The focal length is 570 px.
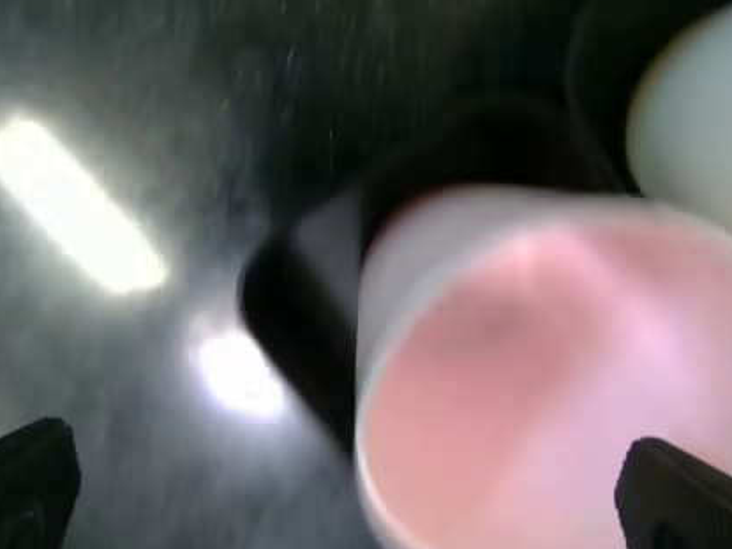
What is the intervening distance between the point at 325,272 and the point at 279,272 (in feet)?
0.045

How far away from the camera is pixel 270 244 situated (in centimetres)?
16.9

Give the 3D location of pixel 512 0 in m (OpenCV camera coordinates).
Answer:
(0.039, -0.074, 0.161)

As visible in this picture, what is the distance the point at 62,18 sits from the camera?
144 mm

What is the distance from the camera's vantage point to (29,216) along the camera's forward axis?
157mm

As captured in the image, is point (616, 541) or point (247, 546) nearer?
point (616, 541)

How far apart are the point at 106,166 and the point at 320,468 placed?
0.389 feet

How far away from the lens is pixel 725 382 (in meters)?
0.109

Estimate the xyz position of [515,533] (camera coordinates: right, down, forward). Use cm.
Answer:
(2.8, 4.9, 10.9)

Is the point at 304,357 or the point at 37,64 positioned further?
the point at 304,357

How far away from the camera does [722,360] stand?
0.108m

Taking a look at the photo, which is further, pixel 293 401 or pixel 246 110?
pixel 293 401

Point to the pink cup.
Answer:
(577,396)

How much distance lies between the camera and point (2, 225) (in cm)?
15.6

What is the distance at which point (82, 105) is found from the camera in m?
0.151

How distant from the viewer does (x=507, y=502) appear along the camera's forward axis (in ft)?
0.366

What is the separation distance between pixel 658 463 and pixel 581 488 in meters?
0.027

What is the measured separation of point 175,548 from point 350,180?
142 millimetres
